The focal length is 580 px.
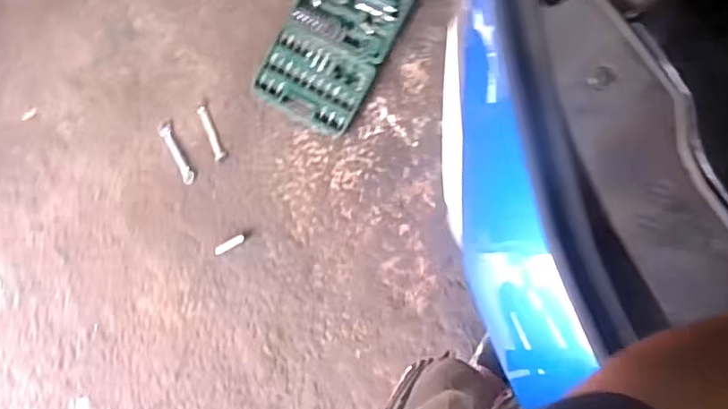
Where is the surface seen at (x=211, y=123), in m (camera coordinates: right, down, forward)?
(-0.380, -0.205, 1.471)

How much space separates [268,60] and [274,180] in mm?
297

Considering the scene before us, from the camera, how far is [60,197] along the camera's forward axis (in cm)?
159.4

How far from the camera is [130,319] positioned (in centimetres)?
152.6

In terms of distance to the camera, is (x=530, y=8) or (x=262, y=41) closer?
(x=530, y=8)

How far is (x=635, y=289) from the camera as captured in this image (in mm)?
451

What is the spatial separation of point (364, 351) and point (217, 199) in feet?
1.707

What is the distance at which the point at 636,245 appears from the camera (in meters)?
0.451

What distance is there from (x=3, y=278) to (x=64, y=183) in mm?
319

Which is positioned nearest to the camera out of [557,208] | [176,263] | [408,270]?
[557,208]

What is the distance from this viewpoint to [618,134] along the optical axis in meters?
0.454

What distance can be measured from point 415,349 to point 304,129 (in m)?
0.579

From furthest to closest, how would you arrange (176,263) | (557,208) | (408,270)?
(176,263) > (408,270) > (557,208)

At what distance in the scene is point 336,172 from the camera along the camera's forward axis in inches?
54.63

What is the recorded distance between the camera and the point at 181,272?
58.58 inches

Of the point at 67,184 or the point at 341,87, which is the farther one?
the point at 67,184

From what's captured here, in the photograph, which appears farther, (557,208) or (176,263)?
(176,263)

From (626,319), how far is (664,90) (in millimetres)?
181

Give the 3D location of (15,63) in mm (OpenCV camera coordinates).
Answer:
(-945, -386, 1621)

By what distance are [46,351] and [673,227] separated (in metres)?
1.613

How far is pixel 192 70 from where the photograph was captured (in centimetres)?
149.2

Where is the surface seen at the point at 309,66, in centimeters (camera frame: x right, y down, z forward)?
(-13.1, -33.4, 140.1)

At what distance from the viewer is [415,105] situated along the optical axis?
1.348 metres
